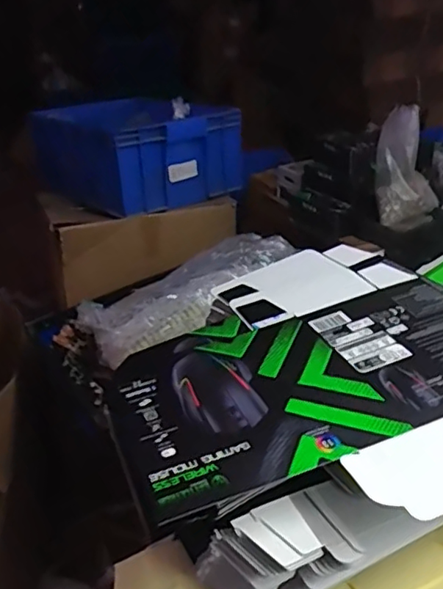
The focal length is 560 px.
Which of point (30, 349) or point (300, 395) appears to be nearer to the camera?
point (300, 395)

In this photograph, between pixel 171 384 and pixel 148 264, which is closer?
pixel 171 384

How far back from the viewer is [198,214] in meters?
1.317

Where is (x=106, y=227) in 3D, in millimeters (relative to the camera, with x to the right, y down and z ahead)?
(-252, -147, 1233)

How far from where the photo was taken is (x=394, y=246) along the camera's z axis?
104.3 centimetres

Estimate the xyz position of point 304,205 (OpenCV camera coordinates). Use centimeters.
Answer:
(17.2, -18.6, 117.0)

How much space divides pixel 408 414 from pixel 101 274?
98.9cm

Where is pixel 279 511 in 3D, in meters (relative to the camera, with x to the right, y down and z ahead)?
(0.045, 0.169, 0.443)

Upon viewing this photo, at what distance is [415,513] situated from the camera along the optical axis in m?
0.384

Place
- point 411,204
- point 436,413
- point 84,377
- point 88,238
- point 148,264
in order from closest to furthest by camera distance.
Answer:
point 436,413 → point 84,377 → point 411,204 → point 88,238 → point 148,264

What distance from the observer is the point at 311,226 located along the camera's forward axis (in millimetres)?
1174

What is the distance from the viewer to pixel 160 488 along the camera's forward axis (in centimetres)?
40.6

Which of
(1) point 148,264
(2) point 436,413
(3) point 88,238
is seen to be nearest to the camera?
(2) point 436,413

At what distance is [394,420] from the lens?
0.454 meters

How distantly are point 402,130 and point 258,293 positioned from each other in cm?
61.0

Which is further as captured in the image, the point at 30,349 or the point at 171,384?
the point at 30,349

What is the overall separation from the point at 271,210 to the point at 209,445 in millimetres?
1002

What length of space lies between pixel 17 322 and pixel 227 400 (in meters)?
1.066

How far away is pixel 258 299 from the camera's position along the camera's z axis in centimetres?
63.4

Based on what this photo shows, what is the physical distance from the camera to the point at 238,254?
3.277 ft

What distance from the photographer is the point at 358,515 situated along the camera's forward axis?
17.52 inches

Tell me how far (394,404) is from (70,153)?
122.3cm

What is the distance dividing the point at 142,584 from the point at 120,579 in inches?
1.09
